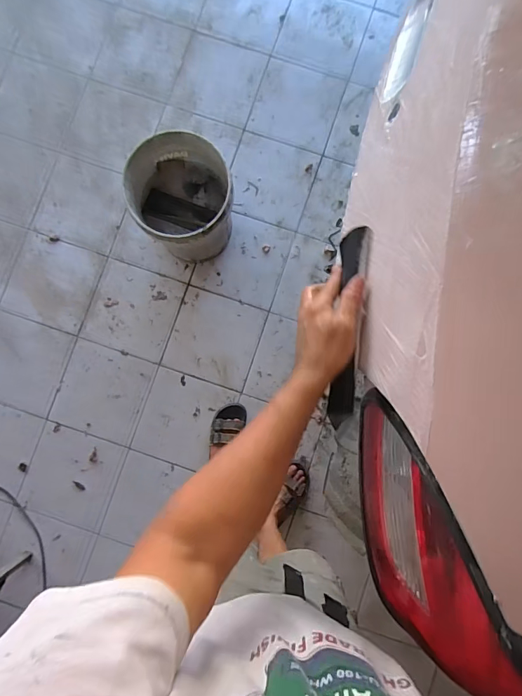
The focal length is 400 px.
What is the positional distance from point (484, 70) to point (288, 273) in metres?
1.042

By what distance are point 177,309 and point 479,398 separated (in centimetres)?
116.6

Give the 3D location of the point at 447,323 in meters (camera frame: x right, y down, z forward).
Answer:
(0.167, -0.022, 0.354)

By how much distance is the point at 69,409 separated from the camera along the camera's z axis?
136.0cm

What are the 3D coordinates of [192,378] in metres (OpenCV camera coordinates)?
(-0.237, 0.106, 1.367)

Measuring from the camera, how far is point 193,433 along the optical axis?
4.426 ft

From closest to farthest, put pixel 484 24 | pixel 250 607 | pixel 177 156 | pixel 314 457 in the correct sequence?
pixel 484 24
pixel 250 607
pixel 177 156
pixel 314 457

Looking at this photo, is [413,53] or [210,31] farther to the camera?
[210,31]

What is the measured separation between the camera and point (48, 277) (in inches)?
54.08

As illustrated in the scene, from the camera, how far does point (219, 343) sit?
1376 mm

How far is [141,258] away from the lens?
1.400m

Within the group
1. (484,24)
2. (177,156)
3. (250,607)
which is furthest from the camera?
(177,156)

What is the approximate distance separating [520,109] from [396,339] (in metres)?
0.222

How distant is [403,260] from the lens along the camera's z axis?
0.420 metres

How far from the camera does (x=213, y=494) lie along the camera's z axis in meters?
0.389

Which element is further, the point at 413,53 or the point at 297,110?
the point at 297,110

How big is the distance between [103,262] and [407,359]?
1269 millimetres

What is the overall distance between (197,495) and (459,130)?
0.428 metres

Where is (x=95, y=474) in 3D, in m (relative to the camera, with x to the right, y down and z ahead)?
(-0.565, 0.431, 1.345)

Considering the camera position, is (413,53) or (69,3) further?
(69,3)

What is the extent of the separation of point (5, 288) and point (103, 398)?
516 millimetres

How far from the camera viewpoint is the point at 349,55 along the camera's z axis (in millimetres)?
1439

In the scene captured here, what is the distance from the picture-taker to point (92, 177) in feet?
4.681
